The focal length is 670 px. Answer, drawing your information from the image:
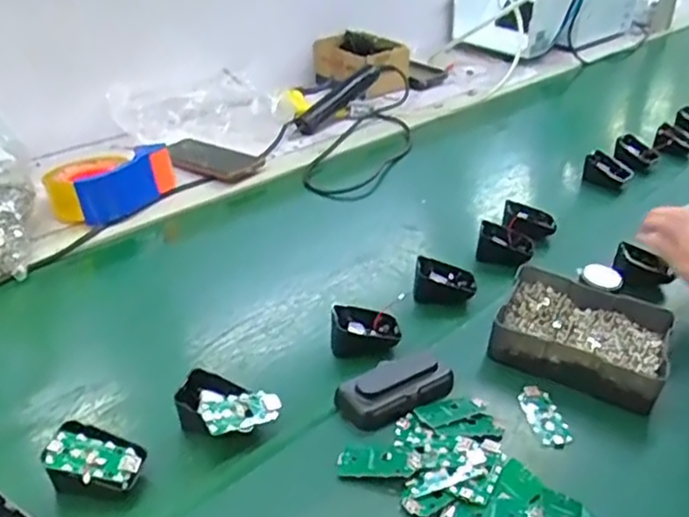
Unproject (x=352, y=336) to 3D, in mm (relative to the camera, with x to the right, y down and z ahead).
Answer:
(8, 75, 640)

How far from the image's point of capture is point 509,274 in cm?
78.6

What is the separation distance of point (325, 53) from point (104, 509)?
1028 millimetres

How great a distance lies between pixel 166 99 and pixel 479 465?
0.80 metres

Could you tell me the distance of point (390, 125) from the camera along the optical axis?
46.23 inches

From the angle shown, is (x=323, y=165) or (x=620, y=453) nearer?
(x=620, y=453)

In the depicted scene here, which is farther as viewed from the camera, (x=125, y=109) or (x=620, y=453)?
(x=125, y=109)

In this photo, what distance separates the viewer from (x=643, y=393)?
585 mm

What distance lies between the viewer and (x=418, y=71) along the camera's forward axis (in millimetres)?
1361

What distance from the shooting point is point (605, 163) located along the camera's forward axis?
3.271ft

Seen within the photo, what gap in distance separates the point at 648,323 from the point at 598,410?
0.432 feet

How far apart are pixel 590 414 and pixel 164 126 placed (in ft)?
2.55

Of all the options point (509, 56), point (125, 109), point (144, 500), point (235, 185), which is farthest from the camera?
point (509, 56)

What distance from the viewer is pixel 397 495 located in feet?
1.67

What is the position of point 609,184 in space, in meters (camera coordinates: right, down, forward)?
(0.408, -0.114, 1.006)

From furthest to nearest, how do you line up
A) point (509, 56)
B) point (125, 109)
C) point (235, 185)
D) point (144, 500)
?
1. point (509, 56)
2. point (125, 109)
3. point (235, 185)
4. point (144, 500)

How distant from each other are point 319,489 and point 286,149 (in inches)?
26.37

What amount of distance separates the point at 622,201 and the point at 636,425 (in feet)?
1.67

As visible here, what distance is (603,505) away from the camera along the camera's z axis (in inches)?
20.26

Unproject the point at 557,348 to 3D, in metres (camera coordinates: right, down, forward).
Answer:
(0.196, 0.083, 0.606)

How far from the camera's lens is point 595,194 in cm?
101.8

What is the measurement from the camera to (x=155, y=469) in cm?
53.9

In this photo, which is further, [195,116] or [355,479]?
[195,116]
